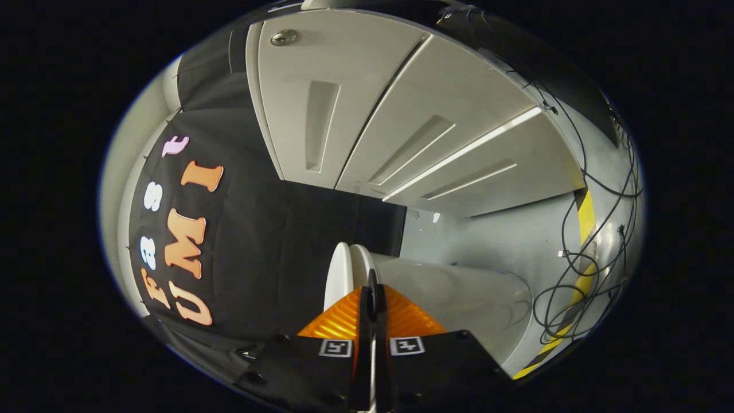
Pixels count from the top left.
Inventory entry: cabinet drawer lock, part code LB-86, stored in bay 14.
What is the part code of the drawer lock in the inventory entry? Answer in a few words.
LB-86
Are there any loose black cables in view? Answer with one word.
Yes
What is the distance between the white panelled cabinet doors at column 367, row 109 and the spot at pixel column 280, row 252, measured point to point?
93.1 cm
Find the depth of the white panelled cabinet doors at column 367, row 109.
13.1 cm
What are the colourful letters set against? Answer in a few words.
A black cloth-like backdrop
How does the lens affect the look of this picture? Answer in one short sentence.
The view is strongly curved like a fisheye, with black around the edges.
